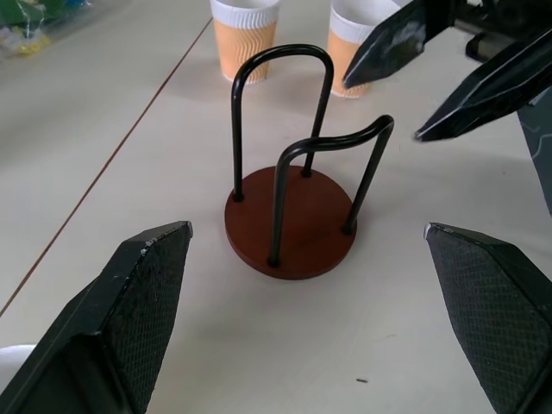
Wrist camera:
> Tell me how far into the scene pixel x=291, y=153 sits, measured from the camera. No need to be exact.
151 mm
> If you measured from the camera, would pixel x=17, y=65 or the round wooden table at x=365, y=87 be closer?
I can't find the round wooden table in this picture.
